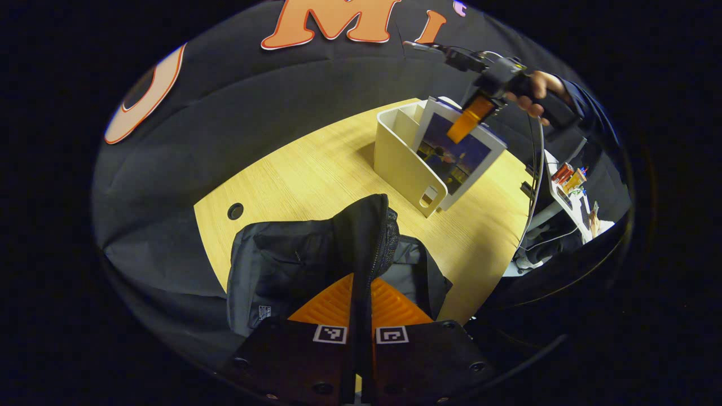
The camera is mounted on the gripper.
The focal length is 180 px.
Okay, pixel (392,75) versus pixel (298,81): which one's closer to the camera? Return JSON.
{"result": "pixel (298,81)"}
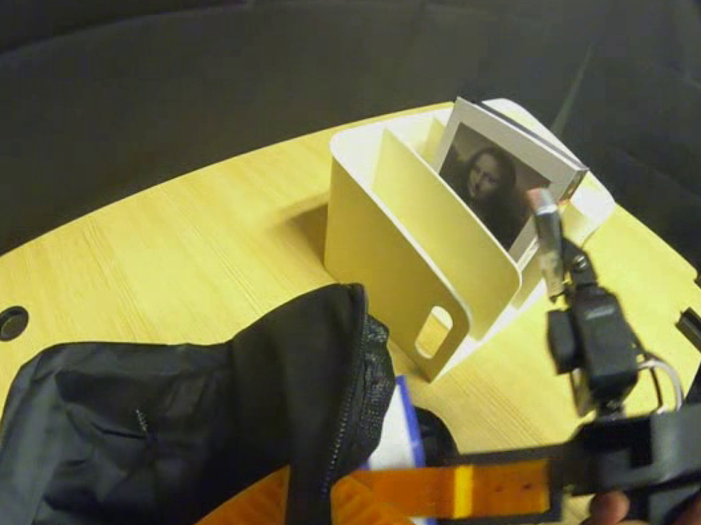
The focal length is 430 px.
Okay, pixel (518,118) versus pixel (198,374): which one's closer to the camera? Return JSON.
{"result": "pixel (198,374)"}
